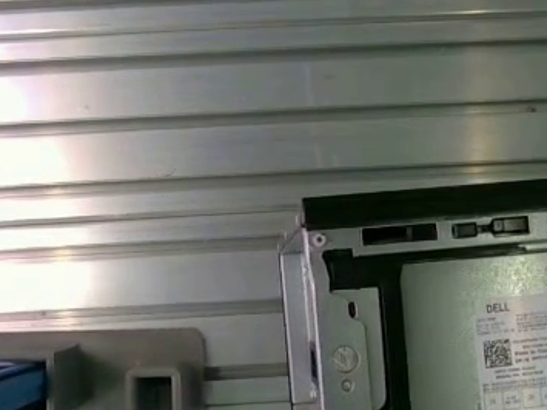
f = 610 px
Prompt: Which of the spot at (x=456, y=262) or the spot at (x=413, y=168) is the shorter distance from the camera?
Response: the spot at (x=456, y=262)

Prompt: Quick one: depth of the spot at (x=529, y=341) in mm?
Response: 223 mm

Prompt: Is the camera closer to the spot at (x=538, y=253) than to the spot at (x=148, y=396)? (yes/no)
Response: yes

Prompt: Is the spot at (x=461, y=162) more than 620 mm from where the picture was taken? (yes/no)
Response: no

